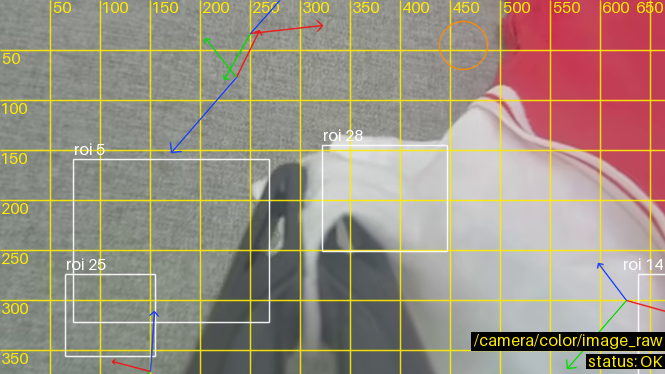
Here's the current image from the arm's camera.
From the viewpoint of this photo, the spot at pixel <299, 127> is 18.7 cm away.
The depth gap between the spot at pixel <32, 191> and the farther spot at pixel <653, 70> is 6.1 cm.
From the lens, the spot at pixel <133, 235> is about 16.6 cm away.
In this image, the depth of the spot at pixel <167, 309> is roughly 16.1 cm.
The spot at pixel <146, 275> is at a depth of 16.3 cm.
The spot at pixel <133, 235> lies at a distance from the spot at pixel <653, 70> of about 20.6 cm.
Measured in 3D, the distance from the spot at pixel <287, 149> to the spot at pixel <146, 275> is 5.7 cm.
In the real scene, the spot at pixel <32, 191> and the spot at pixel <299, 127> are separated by 8.2 cm, point to point.
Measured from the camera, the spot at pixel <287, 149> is 18.4 cm away.
